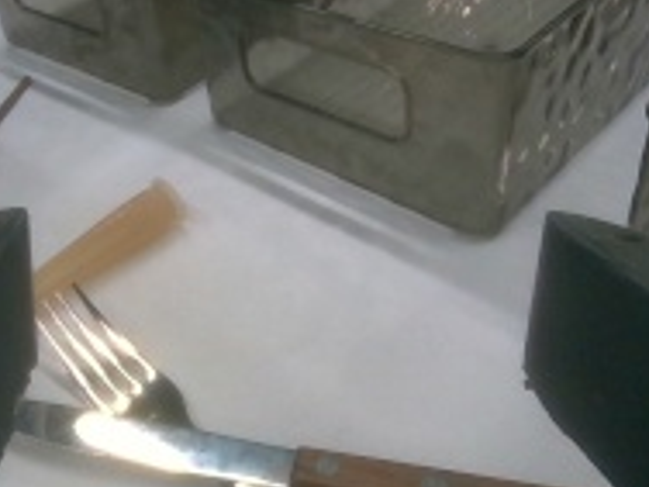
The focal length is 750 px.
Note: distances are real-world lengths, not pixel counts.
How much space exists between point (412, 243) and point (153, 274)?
0.323 ft

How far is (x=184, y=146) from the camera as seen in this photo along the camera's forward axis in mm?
345

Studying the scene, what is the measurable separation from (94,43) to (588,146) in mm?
241

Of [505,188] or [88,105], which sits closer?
[505,188]

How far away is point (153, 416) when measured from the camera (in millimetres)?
232

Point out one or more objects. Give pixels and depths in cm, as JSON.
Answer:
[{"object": "fork", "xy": [112, 367], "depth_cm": 24.8}, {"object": "wood-handled knife", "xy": [174, 447], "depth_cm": 21.7}]

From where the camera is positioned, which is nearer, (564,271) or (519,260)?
(564,271)

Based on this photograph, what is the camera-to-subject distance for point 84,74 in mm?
402

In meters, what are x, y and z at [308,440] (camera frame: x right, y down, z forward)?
(-0.005, 0.058, 0.227)

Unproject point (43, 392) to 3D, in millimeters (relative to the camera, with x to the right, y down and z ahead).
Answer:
(-94, 50, 242)

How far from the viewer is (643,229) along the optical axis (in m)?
0.229

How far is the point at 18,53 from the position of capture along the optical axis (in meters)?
0.429

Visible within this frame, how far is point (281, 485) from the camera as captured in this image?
0.207 meters

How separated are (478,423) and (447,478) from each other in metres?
0.030

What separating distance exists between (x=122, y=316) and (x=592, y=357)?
20.4 cm

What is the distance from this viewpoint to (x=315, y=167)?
0.326 metres

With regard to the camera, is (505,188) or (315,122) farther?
(315,122)

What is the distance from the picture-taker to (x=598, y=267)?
8.9 centimetres
